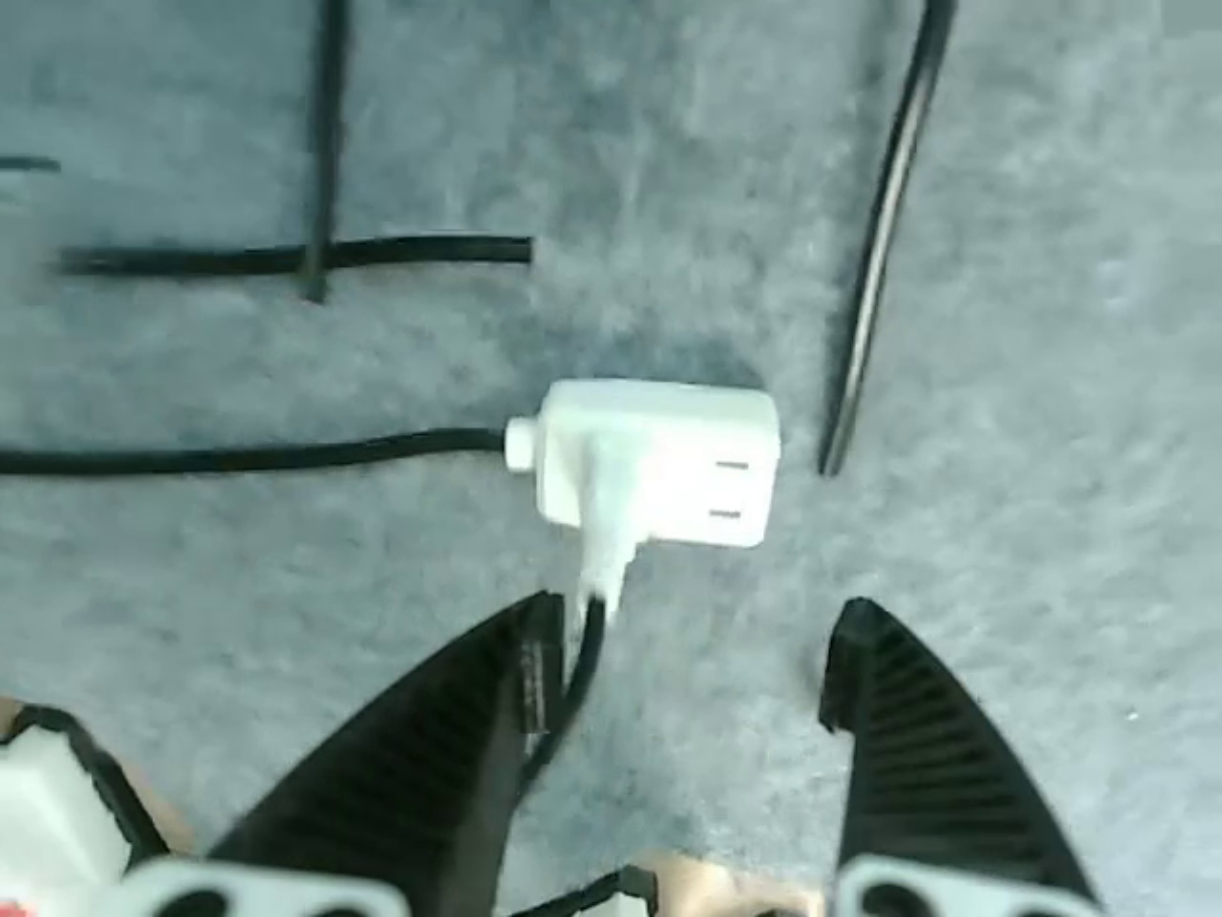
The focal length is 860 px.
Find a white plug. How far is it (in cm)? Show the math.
Position in the image: (634, 459)
Edges: (545, 517), (774, 406)
Span in the image = √((774 − 545)² + (517 − 406)²) = 254 px
Physical span ≈ 5.3 cm
Depth = focal length × physical span ÷ span in the image = 860 × 5.3 ÷ 254 = 17.9 cm
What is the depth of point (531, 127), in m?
0.157
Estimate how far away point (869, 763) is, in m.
0.092
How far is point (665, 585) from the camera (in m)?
0.211
